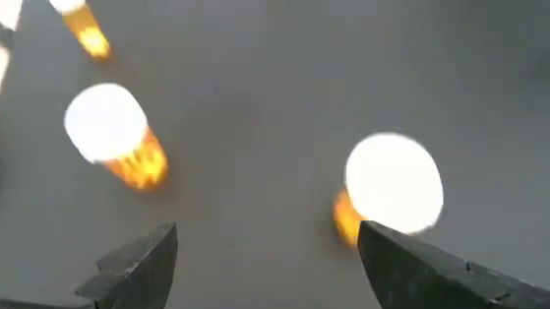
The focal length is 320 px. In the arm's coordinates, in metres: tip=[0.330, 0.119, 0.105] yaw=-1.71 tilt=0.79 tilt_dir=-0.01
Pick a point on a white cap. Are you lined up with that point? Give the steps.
White cap: at (104, 116)
Where the gripper would land if lowered vertically: (275, 275)
Error right in the picture ≈ -0.101 m
Error up in the picture ≈ 0.090 m
Picture right, in the arm's axes = (cos(yaw), sin(yaw)) = (cos(-1.71), sin(-1.71)) = (-0.139, -0.990)
Picture up, in the arm's axes = (-sin(yaw), cos(yaw)) = (0.990, -0.139)
Move = error right × picture right + error up × picture up = -0.101 × (-0.139, -0.990) + 0.090 × (0.990, -0.139) = (0.103, 0.087) m
Target = tip + move = (0.330, 0.119) + (0.103, 0.087) = (0.433, 0.206) m
Distance to move = √(0.103² + 0.087²) = 0.135 m
Lined up (within 0.02 m)? 0.135 ≥ 0.02, so no
